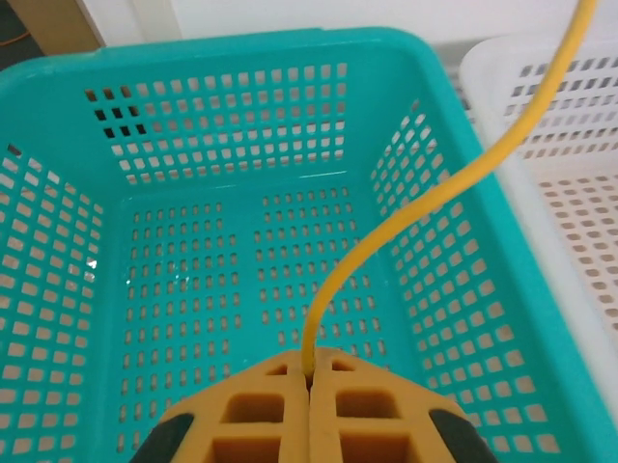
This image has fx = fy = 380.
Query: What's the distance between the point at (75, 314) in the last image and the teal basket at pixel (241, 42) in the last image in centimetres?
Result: 19.5 cm.
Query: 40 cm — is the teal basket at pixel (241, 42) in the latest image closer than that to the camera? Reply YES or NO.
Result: YES.
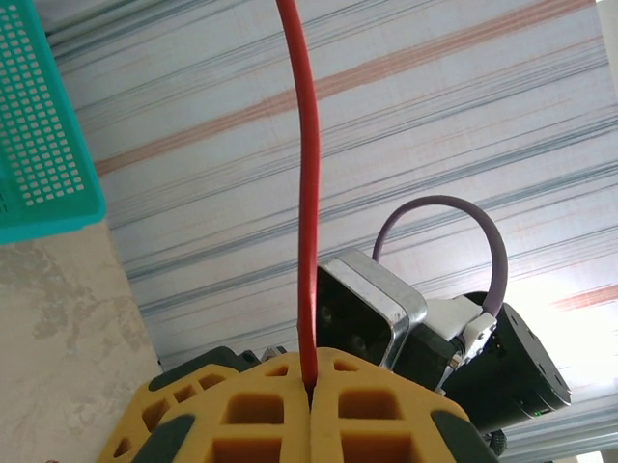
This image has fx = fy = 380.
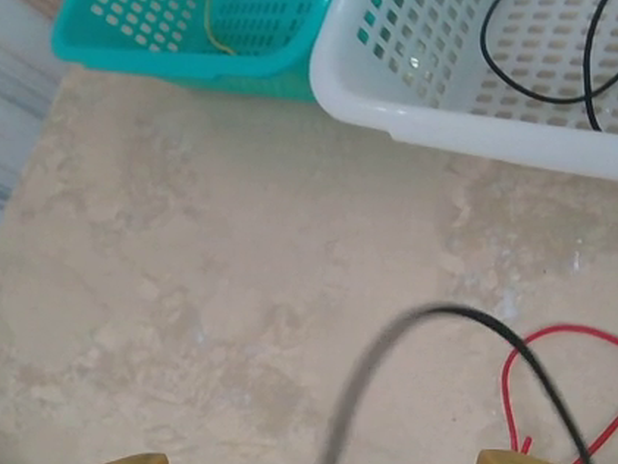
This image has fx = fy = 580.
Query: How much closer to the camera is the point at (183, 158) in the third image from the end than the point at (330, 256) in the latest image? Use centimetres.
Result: 10.4 cm.
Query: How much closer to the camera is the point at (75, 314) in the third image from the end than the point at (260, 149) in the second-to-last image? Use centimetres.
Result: 48.8 cm.
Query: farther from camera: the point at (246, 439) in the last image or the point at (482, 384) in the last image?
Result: The point at (246, 439) in the last image.
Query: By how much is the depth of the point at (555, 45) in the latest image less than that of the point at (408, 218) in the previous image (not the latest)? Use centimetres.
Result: 36.8 cm.
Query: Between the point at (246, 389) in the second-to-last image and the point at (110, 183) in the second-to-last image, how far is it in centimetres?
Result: 77.9 cm.
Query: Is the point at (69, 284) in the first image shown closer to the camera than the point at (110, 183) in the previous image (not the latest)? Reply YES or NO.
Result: YES.
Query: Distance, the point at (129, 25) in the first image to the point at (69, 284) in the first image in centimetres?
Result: 21.2 cm.
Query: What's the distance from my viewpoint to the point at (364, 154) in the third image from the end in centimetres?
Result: 28.1 cm.
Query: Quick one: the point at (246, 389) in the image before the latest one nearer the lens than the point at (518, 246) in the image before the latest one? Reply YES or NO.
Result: YES.
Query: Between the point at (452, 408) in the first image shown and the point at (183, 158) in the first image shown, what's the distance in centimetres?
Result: 26.2 cm.
